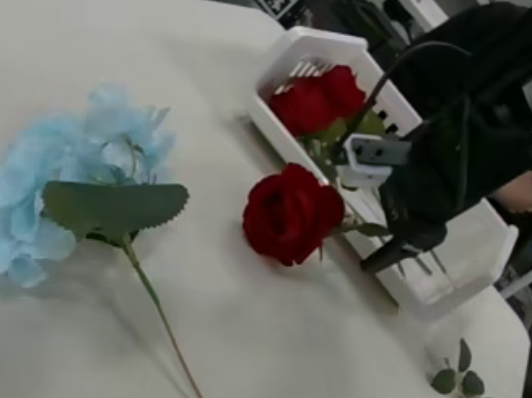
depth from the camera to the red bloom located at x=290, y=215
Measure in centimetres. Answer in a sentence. The red bloom located at x=290, y=215 has a depth from the camera of 58.0 cm.
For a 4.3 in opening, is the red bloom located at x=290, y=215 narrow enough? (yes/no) yes
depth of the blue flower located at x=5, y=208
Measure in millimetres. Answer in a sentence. The blue flower located at x=5, y=208 is at a depth of 376 mm.
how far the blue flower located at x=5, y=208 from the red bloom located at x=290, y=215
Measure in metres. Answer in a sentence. From the blue flower located at x=5, y=208 to the red bloom located at x=290, y=215 it is 0.265 m.
